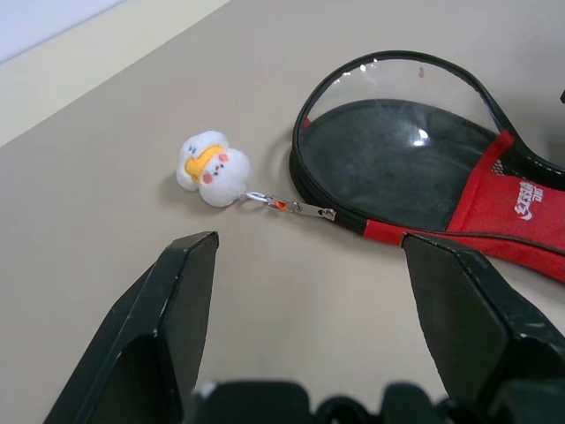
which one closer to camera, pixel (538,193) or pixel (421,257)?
pixel (421,257)
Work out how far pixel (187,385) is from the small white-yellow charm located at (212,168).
approximately 7.4 in
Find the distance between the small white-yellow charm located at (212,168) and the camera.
approximately 9.6 in
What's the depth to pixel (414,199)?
approximately 9.8 in
